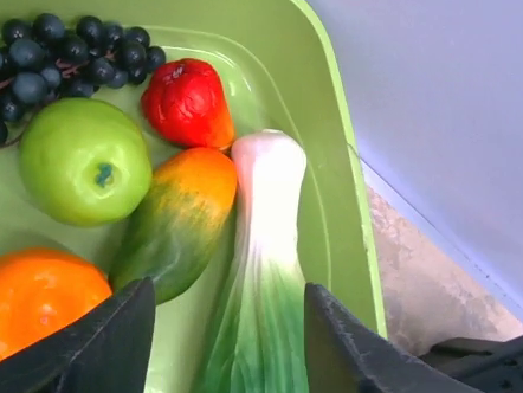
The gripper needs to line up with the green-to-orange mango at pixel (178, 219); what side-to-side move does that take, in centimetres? left by 4.0 cm
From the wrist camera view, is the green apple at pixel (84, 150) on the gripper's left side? yes
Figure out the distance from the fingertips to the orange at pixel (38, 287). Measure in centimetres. 17.3 cm
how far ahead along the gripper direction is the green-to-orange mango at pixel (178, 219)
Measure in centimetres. 13.0 cm
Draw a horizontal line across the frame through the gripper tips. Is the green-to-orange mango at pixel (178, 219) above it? yes
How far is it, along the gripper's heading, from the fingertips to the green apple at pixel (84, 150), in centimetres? 13.1 cm
